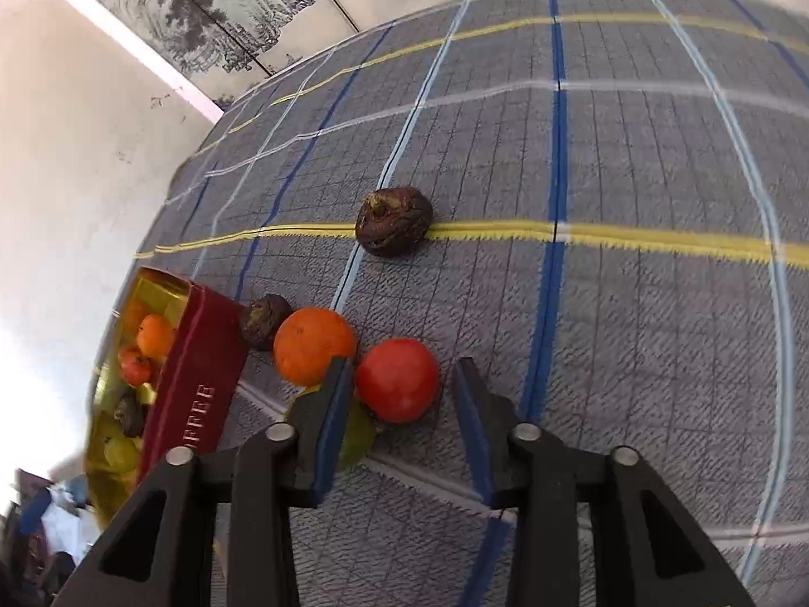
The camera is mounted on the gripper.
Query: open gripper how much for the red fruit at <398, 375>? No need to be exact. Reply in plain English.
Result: To fit around the red fruit at <398, 375>, the fingers should spread 0.03 m.
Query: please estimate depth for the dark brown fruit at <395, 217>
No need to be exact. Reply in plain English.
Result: In this image, the depth of the dark brown fruit at <395, 217> is roughly 0.16 m.
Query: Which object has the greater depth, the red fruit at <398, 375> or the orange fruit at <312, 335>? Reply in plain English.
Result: When the red fruit at <398, 375> and the orange fruit at <312, 335> are compared by camera distance, the farther is the orange fruit.
